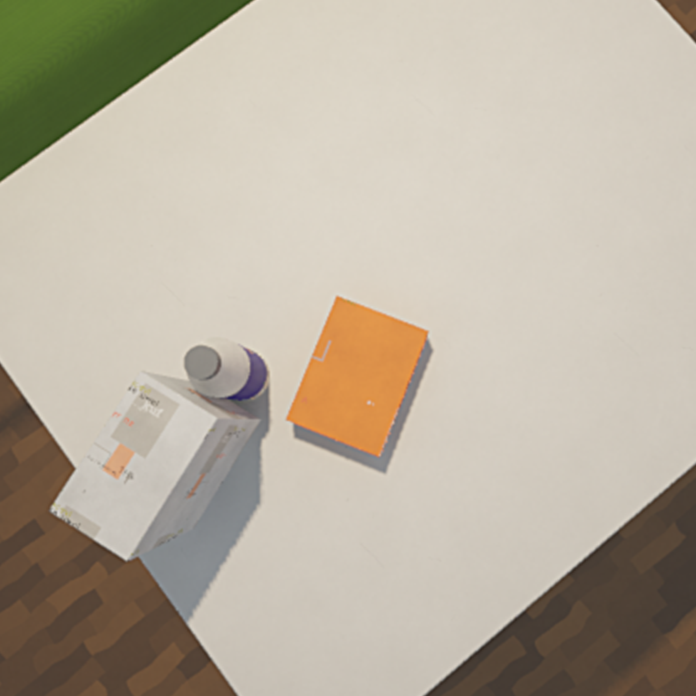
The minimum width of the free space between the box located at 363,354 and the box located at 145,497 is 3.4 cm.
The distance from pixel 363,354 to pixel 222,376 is 15.7 cm.
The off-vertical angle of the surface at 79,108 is 0 deg.
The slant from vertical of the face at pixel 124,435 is 90 deg.
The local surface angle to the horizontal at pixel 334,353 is 0 deg.
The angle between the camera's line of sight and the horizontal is 82 deg.
